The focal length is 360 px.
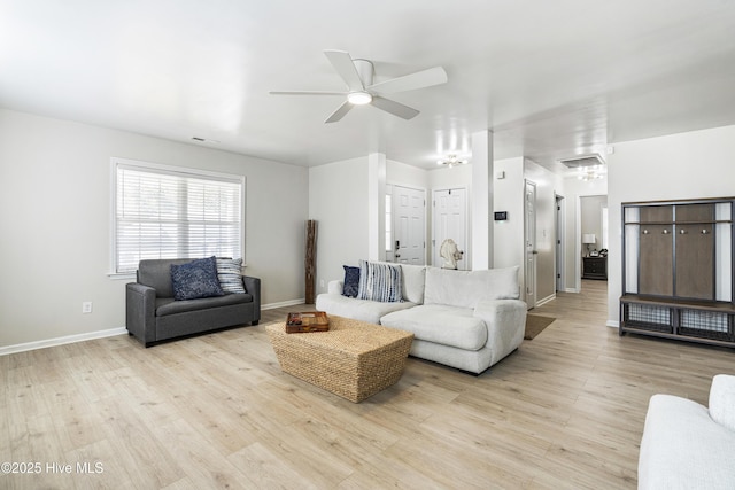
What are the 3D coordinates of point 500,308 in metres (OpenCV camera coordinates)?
(1.16, 0.55, 3.11)

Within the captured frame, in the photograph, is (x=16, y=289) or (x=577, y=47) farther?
(x=16, y=289)

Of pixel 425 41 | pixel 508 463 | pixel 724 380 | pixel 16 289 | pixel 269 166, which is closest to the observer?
pixel 724 380

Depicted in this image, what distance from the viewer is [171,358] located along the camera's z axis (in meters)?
3.48

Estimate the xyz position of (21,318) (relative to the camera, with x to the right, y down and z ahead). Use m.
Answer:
(-3.61, 0.77, 3.70)

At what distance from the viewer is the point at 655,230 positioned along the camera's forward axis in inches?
173

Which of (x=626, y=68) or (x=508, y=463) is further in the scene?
(x=626, y=68)

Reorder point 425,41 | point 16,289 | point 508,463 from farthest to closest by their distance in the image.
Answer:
point 16,289 → point 425,41 → point 508,463

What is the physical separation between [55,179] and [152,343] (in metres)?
2.09

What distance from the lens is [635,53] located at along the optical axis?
2.44 metres

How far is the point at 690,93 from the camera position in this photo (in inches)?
122

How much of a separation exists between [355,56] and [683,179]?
167 inches

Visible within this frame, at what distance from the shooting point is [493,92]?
3131 millimetres

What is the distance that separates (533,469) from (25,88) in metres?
4.74

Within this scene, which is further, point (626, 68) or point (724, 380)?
point (626, 68)

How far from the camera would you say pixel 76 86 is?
3.04 m

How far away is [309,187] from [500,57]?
4.50 m

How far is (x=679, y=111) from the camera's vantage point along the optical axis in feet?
11.6

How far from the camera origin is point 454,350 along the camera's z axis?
306 cm

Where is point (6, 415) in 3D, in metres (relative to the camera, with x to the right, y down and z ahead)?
(-2.41, 1.14, 2.37)

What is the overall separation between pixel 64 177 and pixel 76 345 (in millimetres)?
1867

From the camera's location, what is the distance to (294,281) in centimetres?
629

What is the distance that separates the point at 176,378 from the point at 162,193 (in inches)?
107
